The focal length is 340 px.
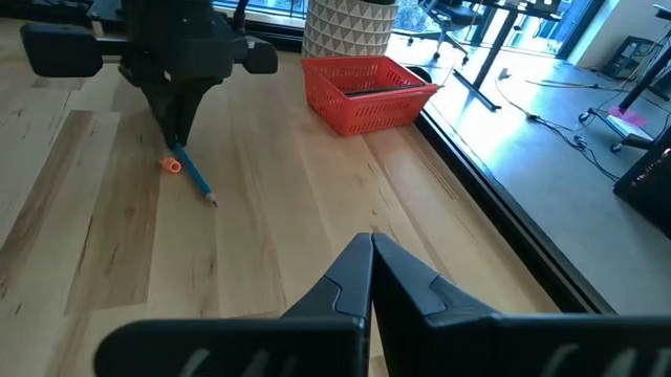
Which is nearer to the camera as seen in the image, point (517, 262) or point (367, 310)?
point (367, 310)

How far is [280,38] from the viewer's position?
57.4 cm

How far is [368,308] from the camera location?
0.064 m

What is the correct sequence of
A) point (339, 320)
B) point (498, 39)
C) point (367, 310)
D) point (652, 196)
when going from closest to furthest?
1. point (339, 320)
2. point (367, 310)
3. point (652, 196)
4. point (498, 39)

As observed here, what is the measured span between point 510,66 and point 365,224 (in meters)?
4.227

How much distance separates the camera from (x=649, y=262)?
180.0 centimetres

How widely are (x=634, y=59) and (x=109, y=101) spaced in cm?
534.4

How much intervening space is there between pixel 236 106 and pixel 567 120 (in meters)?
3.458

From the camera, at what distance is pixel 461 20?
3.361 m

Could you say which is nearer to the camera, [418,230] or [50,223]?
[50,223]

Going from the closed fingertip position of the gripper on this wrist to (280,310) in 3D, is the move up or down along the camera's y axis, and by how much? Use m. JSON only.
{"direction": "down", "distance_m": 0.065}

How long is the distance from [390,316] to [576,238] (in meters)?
2.144

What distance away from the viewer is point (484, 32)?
359.5 centimetres

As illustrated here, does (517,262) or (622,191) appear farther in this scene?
(622,191)

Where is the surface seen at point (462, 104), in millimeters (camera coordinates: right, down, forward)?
(1007, -715, 2845)

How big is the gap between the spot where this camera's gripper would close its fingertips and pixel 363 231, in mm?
201

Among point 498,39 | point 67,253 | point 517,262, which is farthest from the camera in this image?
point 498,39

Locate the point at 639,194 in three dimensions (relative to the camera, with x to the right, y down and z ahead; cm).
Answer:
(193.3, 3.1, 220.1)

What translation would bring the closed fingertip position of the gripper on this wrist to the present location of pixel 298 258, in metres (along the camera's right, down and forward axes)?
(-0.045, 0.036, 0.161)

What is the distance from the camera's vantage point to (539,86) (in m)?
3.607

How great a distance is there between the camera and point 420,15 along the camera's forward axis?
342.3 centimetres

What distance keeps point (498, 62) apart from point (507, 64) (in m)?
0.118

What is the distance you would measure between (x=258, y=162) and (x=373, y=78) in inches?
9.67

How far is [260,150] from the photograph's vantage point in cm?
36.2

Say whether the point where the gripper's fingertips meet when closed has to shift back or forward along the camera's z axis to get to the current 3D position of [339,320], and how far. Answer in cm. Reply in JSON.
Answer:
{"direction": "back", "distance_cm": 7.2}

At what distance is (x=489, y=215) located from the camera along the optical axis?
36.6 cm

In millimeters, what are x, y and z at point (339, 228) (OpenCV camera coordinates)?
(-3, 35, 304)
